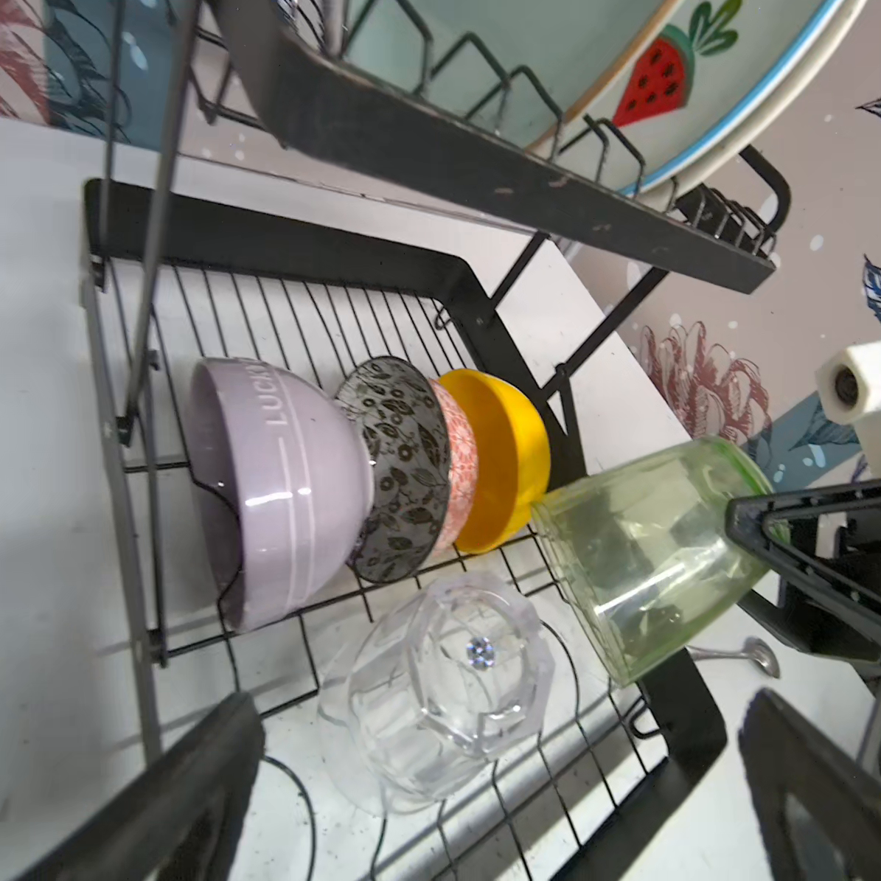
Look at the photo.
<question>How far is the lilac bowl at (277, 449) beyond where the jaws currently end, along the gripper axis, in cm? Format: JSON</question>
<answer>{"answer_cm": 10.5}</answer>
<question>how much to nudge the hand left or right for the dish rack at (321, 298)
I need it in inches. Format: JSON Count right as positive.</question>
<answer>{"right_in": -5.7}</answer>
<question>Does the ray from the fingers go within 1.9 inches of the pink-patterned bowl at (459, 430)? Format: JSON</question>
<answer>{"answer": true}</answer>
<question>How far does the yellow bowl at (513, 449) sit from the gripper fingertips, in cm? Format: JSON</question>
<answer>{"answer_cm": 19.4}</answer>
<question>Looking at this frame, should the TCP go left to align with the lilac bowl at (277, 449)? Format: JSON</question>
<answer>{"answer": true}</answer>
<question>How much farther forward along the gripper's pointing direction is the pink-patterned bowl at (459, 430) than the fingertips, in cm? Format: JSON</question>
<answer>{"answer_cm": 16.7}</answer>
